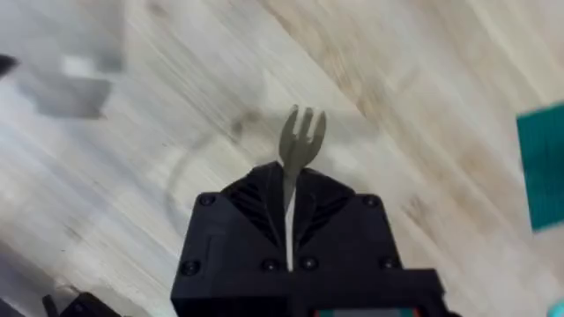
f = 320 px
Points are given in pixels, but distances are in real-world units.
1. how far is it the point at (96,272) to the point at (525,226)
~56.8 centimeters
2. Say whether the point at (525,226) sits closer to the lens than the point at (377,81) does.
no
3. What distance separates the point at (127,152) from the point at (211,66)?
Looks like 13.6 centimeters.
